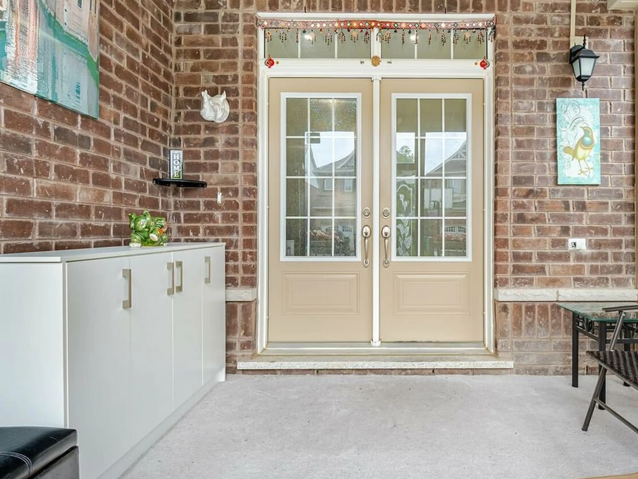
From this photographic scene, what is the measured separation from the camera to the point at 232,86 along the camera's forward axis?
3469 mm

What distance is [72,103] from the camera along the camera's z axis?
2.42 m

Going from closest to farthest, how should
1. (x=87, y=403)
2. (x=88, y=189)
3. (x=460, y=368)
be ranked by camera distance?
(x=87, y=403) < (x=88, y=189) < (x=460, y=368)

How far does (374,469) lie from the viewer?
199 centimetres

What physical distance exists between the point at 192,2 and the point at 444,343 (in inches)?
135

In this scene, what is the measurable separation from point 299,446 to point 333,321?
1.34 m

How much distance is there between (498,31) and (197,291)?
298 centimetres

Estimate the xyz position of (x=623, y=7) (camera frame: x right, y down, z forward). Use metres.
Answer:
(2.42, -1.85, 2.89)

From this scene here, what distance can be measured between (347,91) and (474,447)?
2735 mm

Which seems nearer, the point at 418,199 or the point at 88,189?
the point at 88,189

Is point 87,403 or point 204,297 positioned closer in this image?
point 87,403

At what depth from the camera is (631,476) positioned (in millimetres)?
1722

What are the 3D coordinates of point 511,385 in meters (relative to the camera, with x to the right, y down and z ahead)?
(1.42, 1.06, 2.90)

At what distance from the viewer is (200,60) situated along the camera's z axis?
3505 millimetres

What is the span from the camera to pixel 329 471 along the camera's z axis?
2.02m

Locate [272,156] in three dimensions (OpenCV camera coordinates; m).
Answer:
(-0.35, -0.70, 3.59)

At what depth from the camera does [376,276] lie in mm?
3470

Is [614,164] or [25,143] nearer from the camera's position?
[25,143]

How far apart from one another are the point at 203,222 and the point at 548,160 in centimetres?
281

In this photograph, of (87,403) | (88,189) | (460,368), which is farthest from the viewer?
(460,368)

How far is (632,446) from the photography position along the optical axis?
1.95 m

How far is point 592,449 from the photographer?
198 cm

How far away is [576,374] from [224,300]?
2.65 meters
